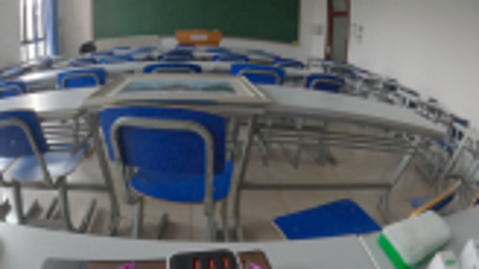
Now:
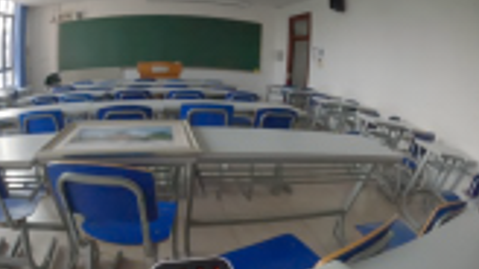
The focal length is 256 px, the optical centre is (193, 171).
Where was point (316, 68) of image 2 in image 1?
[356, 44]
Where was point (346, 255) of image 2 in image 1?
[433, 208]
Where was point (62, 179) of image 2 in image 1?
[118, 125]
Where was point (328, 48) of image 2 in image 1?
[367, 25]
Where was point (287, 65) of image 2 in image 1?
[326, 40]
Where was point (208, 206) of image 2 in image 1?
[255, 170]
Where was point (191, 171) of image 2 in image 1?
[251, 126]
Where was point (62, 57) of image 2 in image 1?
[97, 26]
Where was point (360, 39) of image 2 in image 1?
[399, 19]
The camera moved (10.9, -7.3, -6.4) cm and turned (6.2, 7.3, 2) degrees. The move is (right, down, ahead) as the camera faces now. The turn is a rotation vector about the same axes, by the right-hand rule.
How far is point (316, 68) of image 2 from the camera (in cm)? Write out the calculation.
In image 1: (356, 44)
Lens distortion: too large to triangulate
Depth ≈ 498.2 cm
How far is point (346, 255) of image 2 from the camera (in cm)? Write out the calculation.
In image 1: (433, 208)
Lens distortion: too large to triangulate
Depth ≈ 40.5 cm
